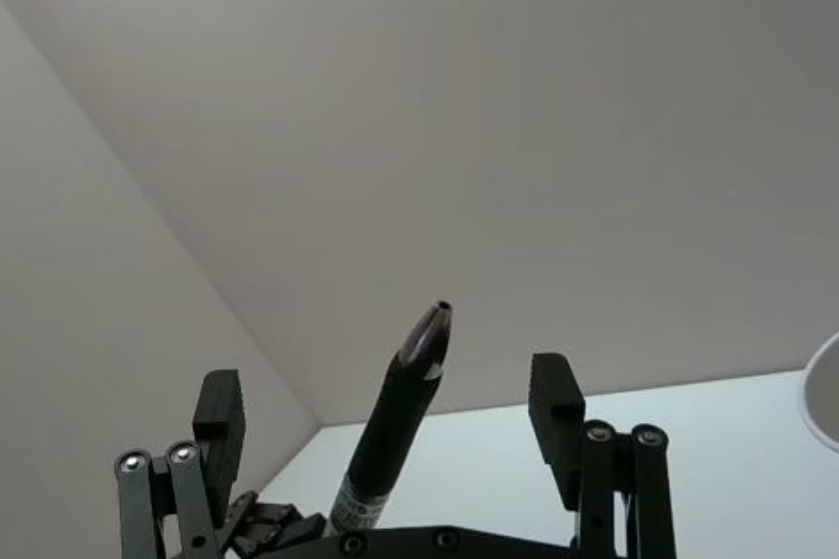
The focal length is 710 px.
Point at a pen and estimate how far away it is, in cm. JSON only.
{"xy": [413, 377], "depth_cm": 14.7}
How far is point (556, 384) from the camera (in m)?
0.163
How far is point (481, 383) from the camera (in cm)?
67.3
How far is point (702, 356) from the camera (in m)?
0.492
